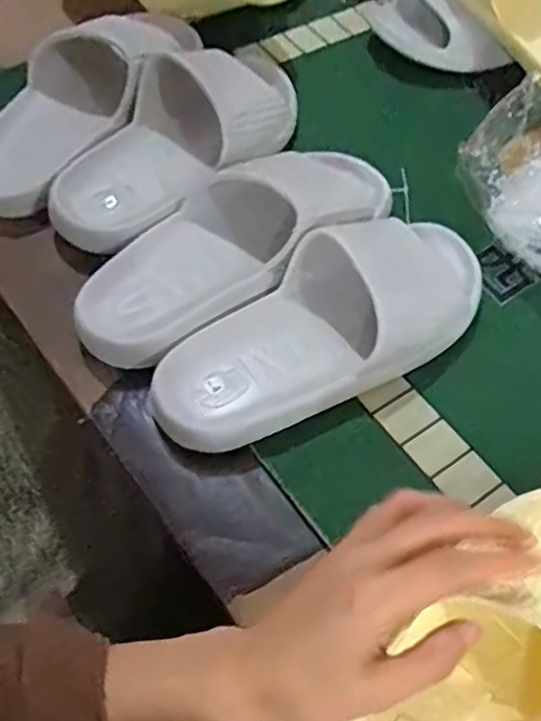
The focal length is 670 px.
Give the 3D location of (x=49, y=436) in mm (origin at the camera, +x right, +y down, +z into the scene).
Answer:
(-192, 69, 601)

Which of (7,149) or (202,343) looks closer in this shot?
(202,343)

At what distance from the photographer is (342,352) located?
0.460 m

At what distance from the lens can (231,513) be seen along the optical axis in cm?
42.4

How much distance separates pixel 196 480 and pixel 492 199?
0.318m

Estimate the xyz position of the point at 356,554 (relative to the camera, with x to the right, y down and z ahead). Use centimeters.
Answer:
(4.1, 9.3, 30.9)

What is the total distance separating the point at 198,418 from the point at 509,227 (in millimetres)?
291

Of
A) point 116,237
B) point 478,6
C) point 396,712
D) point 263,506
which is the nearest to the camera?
point 396,712

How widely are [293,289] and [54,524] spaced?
1.006 feet

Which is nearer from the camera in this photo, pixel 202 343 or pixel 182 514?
pixel 182 514

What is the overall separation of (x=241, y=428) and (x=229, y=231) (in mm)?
201

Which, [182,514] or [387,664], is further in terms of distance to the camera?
[182,514]

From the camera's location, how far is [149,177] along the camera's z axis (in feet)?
1.860

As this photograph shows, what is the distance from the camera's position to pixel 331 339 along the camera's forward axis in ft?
1.543

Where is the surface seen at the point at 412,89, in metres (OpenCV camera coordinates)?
(0.147, -0.273, 0.715)

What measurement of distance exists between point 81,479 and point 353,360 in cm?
29.7

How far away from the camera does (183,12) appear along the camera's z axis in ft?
2.312

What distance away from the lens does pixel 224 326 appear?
1.583 ft

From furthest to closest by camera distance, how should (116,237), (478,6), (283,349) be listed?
(478,6), (116,237), (283,349)

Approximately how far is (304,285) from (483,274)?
153mm

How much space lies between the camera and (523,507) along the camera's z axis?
0.391 metres

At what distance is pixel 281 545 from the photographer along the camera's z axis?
410 mm

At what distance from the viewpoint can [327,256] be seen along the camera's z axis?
1.613ft
